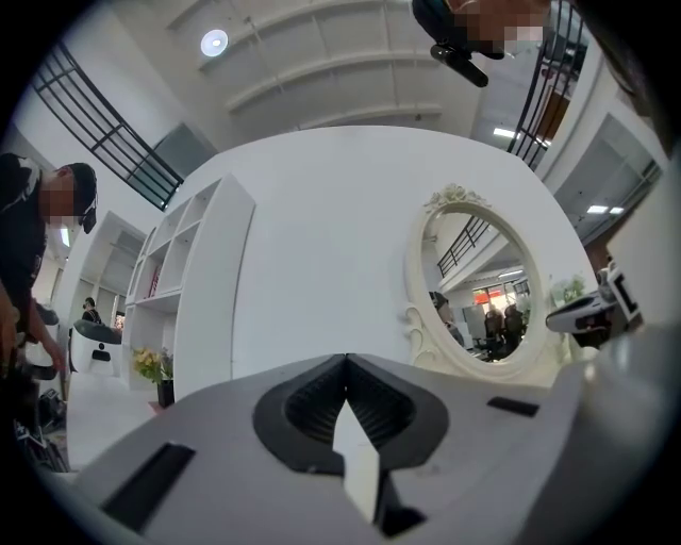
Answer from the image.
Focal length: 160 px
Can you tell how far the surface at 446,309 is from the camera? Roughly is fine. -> 17 in
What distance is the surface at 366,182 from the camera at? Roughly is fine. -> 29 in
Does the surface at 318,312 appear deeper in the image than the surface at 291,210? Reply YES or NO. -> NO
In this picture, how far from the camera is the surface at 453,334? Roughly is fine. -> 16 in
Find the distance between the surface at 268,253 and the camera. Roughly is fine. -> 27 in
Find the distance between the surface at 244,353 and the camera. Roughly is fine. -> 21 in
